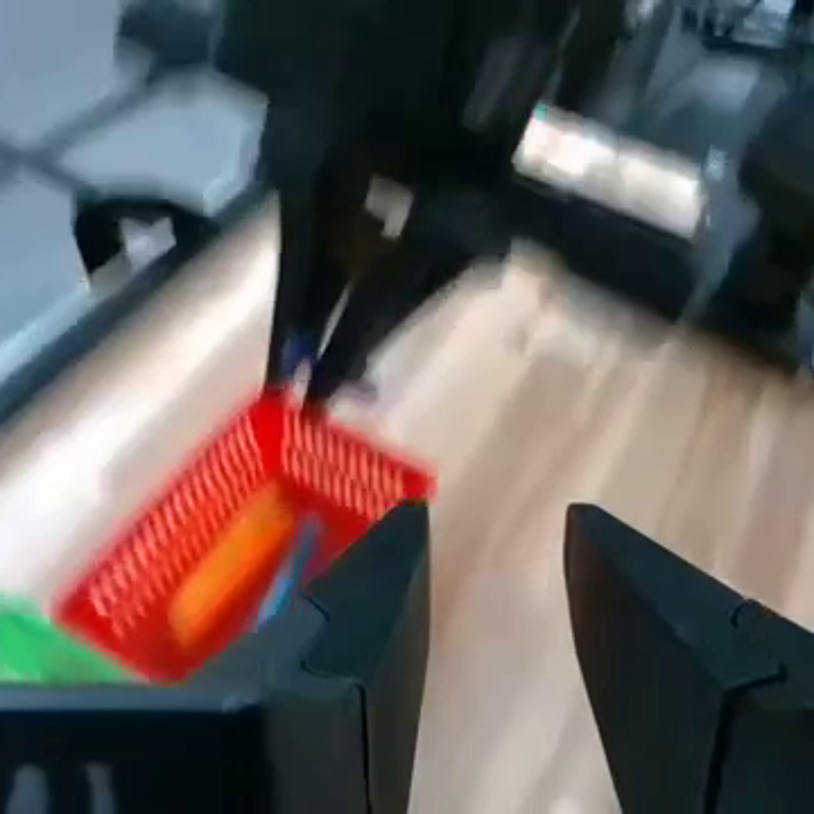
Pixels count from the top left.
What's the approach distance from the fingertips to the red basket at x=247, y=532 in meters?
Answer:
0.248 m
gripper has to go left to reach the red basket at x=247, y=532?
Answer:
yes
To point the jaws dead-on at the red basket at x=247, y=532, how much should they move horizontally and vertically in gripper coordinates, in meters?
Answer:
left by 0.115 m / down by 0.137 m
